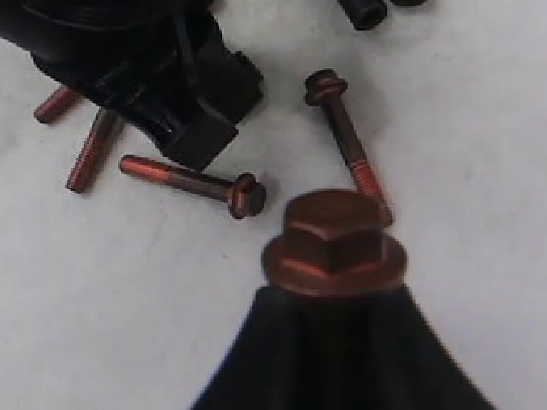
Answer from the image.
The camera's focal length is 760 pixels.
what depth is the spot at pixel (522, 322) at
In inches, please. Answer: 11.5 in
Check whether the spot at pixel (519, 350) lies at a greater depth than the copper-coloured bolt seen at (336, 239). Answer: yep
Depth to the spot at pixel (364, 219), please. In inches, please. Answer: 4.0 in
